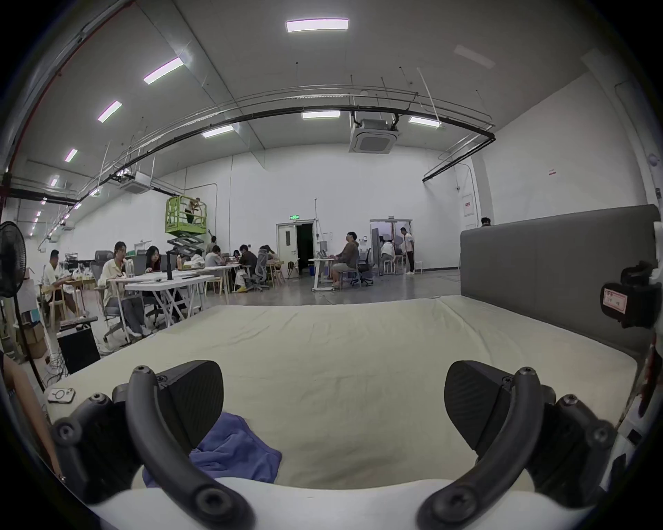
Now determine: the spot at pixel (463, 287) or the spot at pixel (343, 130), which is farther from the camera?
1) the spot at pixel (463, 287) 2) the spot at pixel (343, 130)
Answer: 2
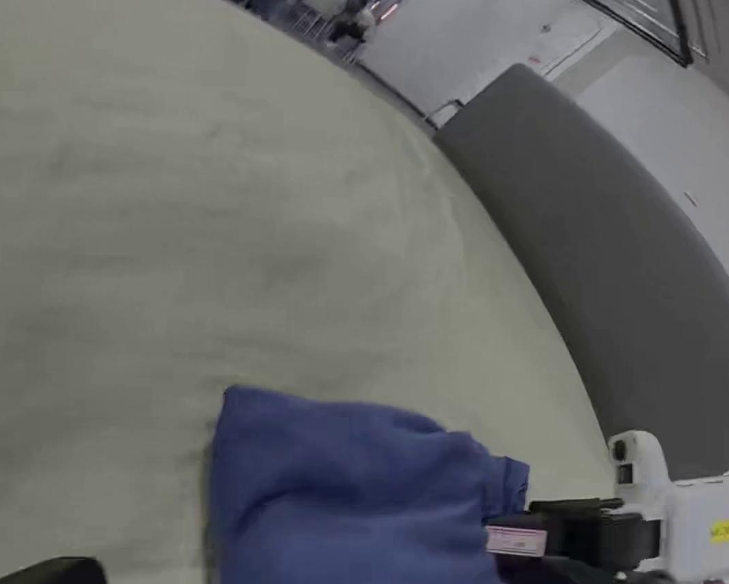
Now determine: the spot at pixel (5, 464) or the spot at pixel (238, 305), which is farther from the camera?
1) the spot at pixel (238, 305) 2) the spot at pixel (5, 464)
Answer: 1
